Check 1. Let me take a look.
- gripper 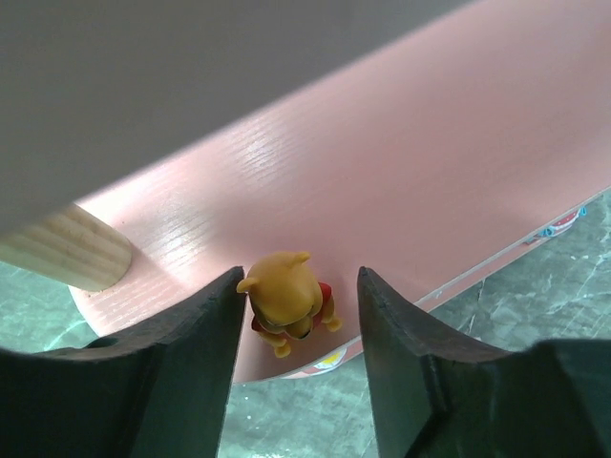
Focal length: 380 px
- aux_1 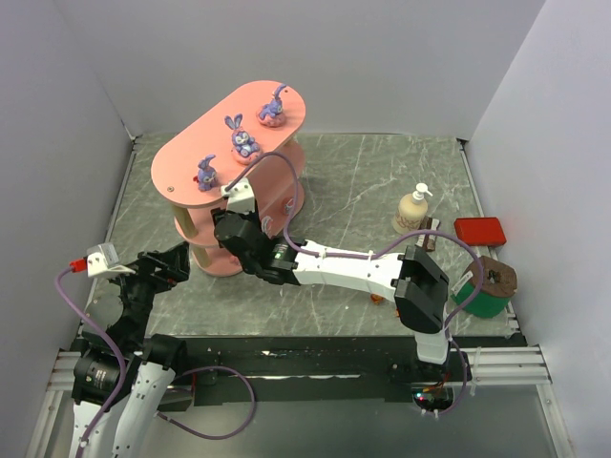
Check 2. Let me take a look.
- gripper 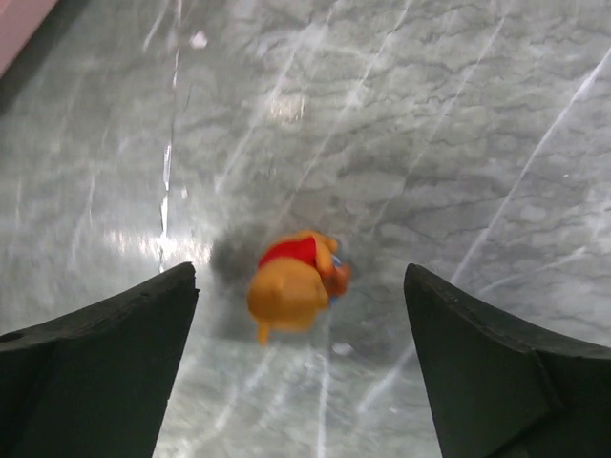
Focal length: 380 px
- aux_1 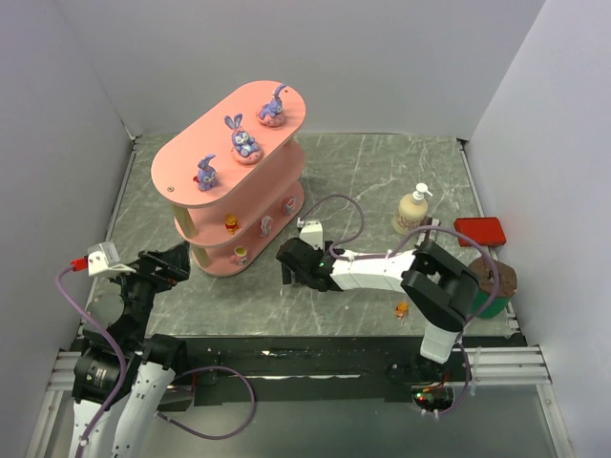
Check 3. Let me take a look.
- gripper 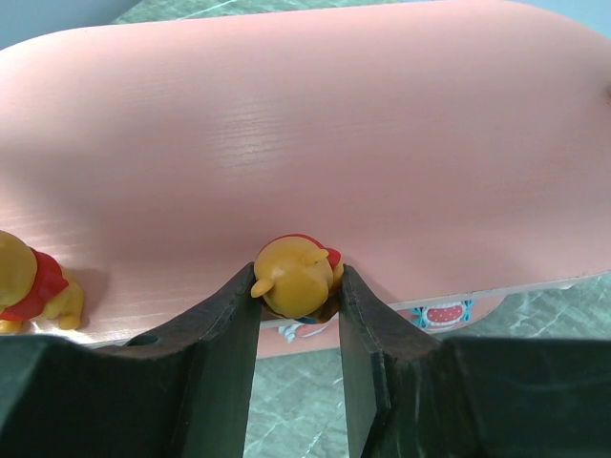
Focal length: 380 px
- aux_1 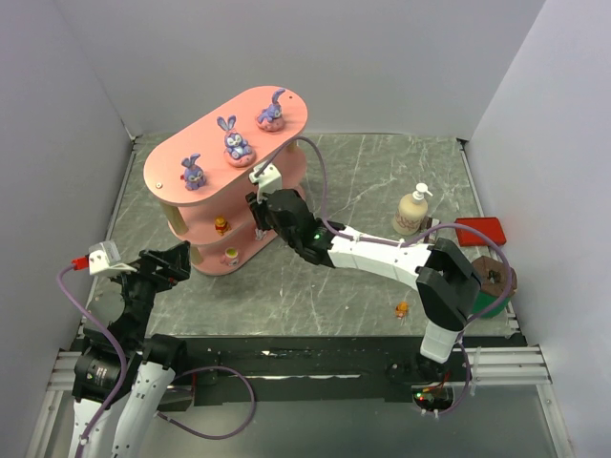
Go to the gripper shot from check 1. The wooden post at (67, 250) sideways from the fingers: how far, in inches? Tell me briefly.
Should be 3.4 inches to the left.
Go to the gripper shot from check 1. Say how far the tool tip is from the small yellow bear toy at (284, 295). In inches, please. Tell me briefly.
About 1.3 inches.
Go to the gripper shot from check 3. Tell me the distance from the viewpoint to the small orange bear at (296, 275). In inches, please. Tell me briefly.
4.1 inches.
